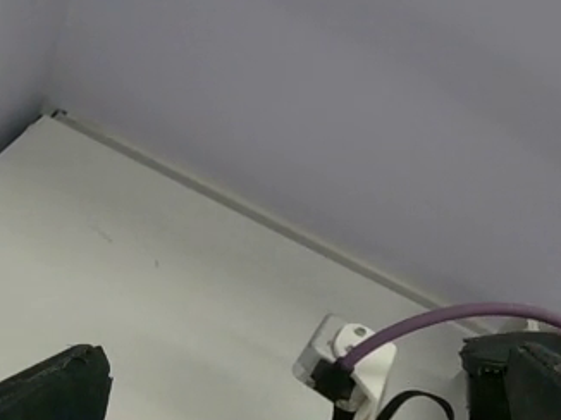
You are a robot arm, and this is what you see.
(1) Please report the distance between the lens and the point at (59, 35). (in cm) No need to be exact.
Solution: About 75 centimetres.
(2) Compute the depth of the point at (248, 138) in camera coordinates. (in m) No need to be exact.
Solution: About 0.76 metres.
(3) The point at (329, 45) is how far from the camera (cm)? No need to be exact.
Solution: About 69 centimetres.
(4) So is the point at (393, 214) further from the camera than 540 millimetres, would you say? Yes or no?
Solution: Yes.
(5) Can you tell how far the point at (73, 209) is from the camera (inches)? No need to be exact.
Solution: About 26 inches.
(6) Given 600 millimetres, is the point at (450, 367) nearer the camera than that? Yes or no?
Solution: No.
